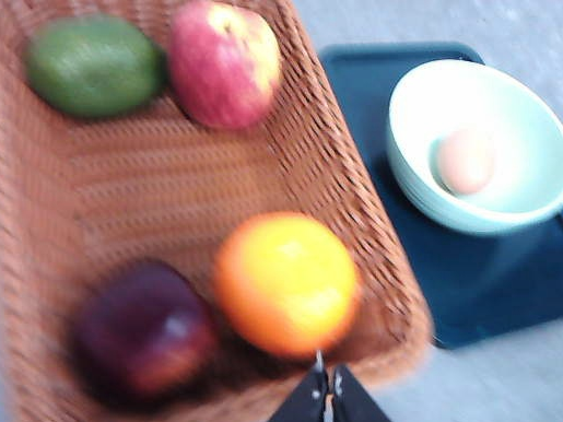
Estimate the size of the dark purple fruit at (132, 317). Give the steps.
Real span: about 5.9 cm
Endpoints: (102, 284), (188, 377)
Span in pixels = sqrt((188 - 102)^2 + (377 - 284)^2) = 127 px
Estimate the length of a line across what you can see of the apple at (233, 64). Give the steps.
Real span: about 6.9 cm
Endpoints: (168, 64), (280, 64)
Span in pixels = 280 - 168 = 112 px
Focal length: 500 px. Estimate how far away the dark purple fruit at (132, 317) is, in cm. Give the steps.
Depth = focal length * real span / span in pixels = 500 * 5.9 / 127 = 23.2 cm
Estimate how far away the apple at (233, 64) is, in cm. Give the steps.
Depth = focal length * real span / span in pixels = 500 * 6.9 / 112 = 30.8 cm
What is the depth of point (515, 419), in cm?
32.1
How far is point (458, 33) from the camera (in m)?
0.497
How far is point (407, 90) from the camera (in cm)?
35.7
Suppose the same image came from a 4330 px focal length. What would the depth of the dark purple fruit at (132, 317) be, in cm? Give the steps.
Depth = focal length * real span / span in pixels = 4330 * 5.9 / 127 = 201.2 cm
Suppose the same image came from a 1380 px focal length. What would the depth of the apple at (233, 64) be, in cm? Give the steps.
Depth = focal length * real span / span in pixels = 1380 * 6.9 / 112 = 85.0 cm
